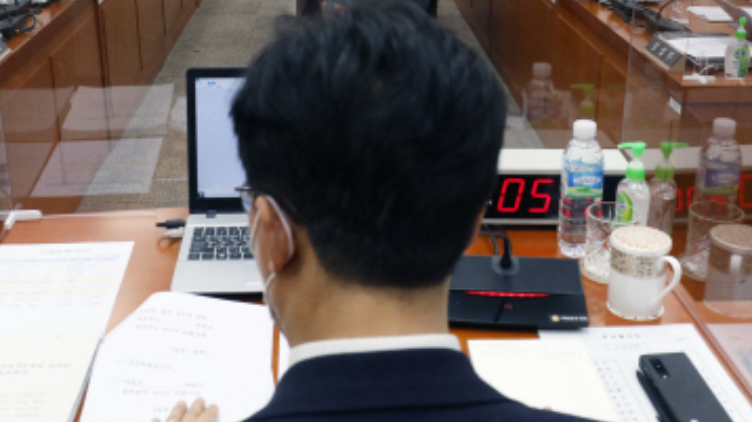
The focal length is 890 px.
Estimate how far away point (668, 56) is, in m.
2.539
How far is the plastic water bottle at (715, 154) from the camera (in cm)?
173.0
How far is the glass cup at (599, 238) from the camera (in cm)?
160.3
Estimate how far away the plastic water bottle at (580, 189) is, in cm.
160.1
